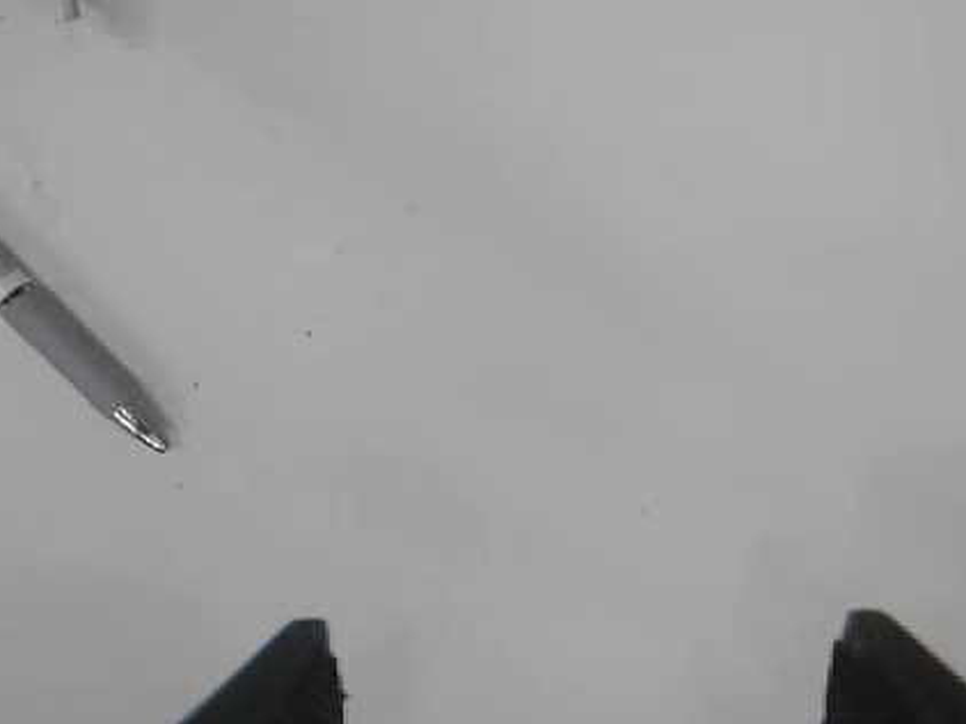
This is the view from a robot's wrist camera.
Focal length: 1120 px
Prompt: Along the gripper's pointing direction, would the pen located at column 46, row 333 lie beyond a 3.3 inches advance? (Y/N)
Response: Y

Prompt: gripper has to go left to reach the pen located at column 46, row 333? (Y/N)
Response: Y

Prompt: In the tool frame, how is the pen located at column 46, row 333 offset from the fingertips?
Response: left 5.4 inches, down 1.2 inches and forward 7.3 inches

